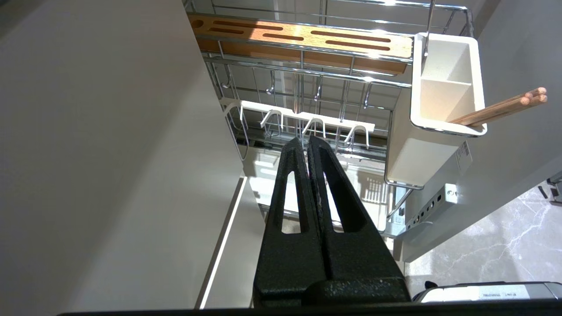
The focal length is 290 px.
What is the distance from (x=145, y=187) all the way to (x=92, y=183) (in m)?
0.052

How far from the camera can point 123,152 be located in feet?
0.632

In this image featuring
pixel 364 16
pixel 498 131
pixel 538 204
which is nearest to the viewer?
pixel 498 131

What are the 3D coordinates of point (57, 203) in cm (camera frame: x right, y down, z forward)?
(-11.6, 2.3, 15.0)

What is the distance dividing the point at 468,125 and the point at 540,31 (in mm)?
160

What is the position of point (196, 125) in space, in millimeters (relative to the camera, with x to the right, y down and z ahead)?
(-83, -35, 288)

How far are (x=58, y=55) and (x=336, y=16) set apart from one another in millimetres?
561

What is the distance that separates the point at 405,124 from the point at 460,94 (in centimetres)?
7.4

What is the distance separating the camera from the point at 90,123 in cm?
16.1

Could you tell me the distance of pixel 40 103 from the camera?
0.434 feet

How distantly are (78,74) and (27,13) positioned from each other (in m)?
0.032

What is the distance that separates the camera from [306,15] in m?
0.593

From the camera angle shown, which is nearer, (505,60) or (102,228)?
(102,228)

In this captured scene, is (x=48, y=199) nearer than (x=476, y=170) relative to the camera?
Yes

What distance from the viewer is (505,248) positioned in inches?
31.07

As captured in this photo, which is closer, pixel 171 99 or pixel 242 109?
pixel 171 99

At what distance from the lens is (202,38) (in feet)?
1.443

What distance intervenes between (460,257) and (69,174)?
920 mm

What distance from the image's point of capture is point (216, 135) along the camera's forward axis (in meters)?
0.342

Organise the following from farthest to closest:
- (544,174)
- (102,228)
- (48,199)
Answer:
(544,174)
(102,228)
(48,199)

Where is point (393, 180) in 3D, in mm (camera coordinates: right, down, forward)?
(187, 32, 465)

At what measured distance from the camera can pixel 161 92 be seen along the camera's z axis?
0.730 ft

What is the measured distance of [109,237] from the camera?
192 millimetres
